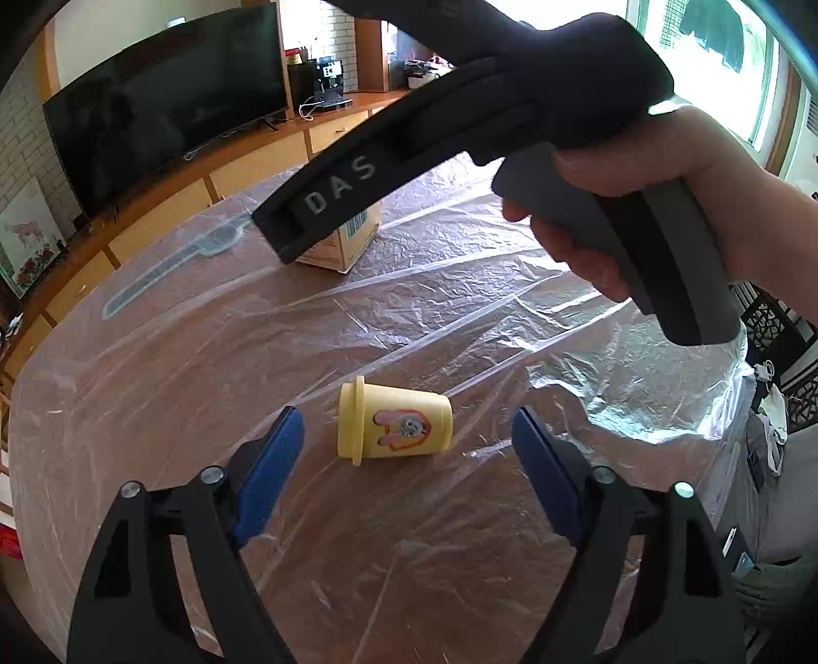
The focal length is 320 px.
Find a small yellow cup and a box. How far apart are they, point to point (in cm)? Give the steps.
Small yellow cup: at (382, 420), depth ≈ 10.9 cm
Box: at (336, 252), depth ≈ 18.2 cm
Gap across the image ≈ 8.7 cm
Depth gap = 18.2 - 10.9 = 7.3 cm
Total distance = √(gap across the image² + depth gap²) = √(8.7² + 7.3²) = 11.4 cm
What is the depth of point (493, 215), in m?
0.236
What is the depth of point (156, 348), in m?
0.159
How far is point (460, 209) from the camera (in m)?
0.239
